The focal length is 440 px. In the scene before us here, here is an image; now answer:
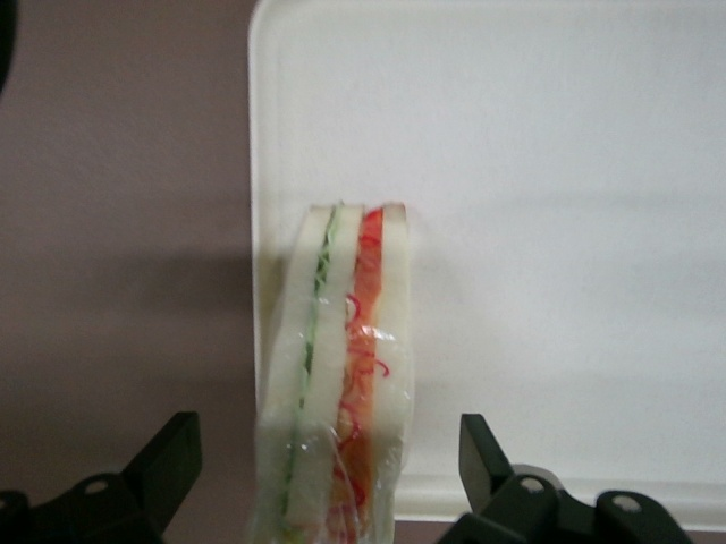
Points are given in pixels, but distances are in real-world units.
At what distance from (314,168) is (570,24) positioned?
0.448ft

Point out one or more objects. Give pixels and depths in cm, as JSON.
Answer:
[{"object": "sandwich", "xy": [340, 373], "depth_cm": 15.8}, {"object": "tray", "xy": [545, 228], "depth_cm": 21.7}]

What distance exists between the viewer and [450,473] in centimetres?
23.6

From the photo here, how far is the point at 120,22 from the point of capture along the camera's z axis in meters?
0.211

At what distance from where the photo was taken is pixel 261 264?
22.4 centimetres

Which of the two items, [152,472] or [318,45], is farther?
[318,45]

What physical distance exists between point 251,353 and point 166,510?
0.113 meters

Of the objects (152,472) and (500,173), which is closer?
(152,472)

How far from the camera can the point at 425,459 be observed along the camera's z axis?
0.773 ft

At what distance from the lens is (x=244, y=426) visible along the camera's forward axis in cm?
23.8

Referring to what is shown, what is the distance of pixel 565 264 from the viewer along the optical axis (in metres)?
0.219

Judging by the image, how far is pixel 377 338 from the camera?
167mm

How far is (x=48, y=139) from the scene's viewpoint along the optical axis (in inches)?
8.67

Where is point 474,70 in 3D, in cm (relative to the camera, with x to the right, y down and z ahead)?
(5.1, -9.8, 20.7)

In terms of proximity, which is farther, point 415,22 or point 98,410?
point 98,410

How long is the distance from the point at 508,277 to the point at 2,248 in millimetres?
262

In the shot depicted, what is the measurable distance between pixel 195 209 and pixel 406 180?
10.7cm

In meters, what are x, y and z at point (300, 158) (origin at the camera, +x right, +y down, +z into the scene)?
(-0.032, -0.059, 0.216)
